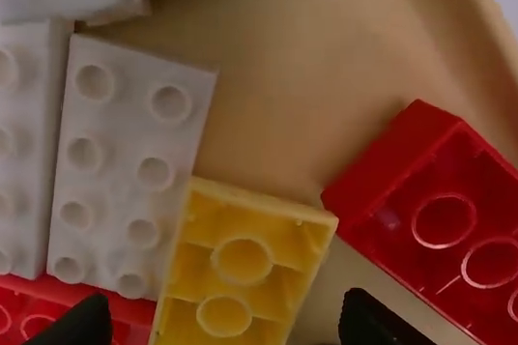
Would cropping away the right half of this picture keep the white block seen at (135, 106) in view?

yes

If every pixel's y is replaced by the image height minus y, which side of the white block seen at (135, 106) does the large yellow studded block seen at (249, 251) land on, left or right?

right

